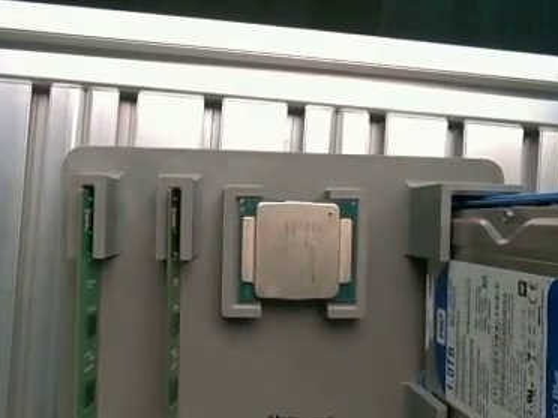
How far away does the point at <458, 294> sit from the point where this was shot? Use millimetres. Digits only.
238
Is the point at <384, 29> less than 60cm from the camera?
No.
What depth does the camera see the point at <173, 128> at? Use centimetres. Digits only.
27.7
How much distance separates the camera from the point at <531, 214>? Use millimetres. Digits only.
188
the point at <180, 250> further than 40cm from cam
No.
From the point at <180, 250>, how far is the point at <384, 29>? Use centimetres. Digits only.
101.5
